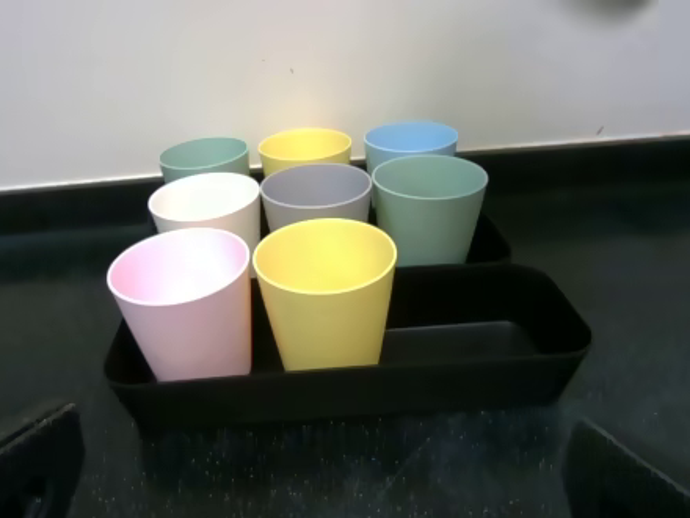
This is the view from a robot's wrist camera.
Wedging a spacer between the yellow cup at (326, 258) and the pink cup at (176, 311), should it be placed just right or left of the yellow cup at (326, 258) in the image? left
Suppose a detector swapped the horizontal pixel positions of the yellow cup at (326, 258) and the pink cup at (176, 311), with x growing rightward. Would the x-value it gives the yellow cup at (326, 258) be too small or too large? too small
